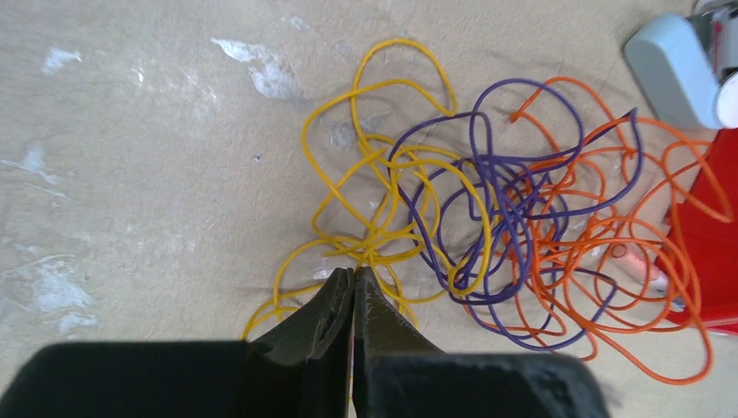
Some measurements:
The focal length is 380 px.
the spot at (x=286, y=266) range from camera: 17.2 cm.
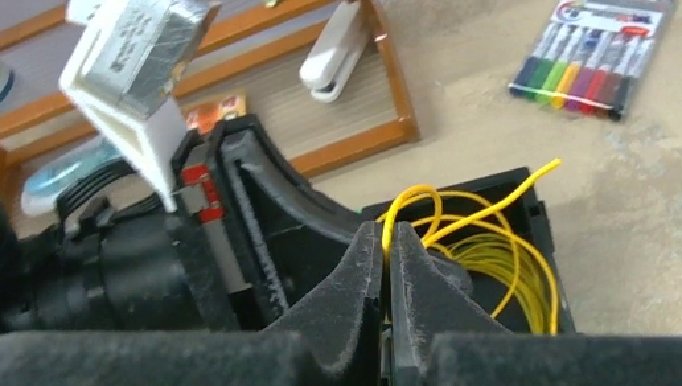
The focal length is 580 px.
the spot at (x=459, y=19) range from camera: 57.6 cm.
